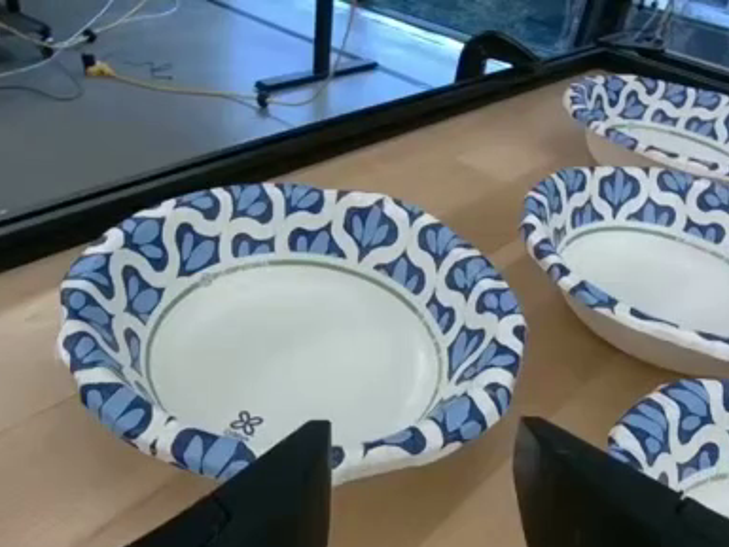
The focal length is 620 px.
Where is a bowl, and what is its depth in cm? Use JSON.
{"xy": [279, 305], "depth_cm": 28.9}
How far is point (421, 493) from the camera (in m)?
0.226
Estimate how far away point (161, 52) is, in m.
2.349
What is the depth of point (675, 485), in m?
0.222
